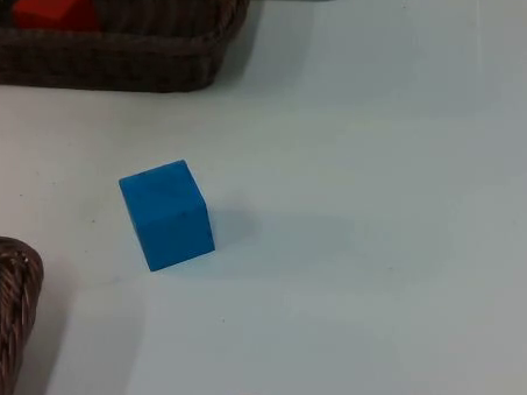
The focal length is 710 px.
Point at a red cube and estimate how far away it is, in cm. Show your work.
Pixel: (55, 4)
Endpoints: (17, 2), (92, 5)
Span in pixels = sqrt((92 - 17)^2 + (5 - 2)^2) = 75 px
Physical span ≈ 6.2 cm
Distance = focal length * physical span / span in pixels = 710 * 6.2 / 75 = 58.7 cm
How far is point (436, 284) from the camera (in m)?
0.485
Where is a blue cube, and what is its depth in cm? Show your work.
Pixel: (165, 203)
Endpoints: (154, 169), (184, 260)
Span in pixels = sqrt((184 - 154)^2 + (260 - 169)^2) = 96 px
Physical span ≈ 6.8 cm
Distance = focal length * physical span / span in pixels = 710 * 6.8 / 96 = 50.3 cm
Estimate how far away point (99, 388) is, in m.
0.444
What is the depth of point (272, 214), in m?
0.535
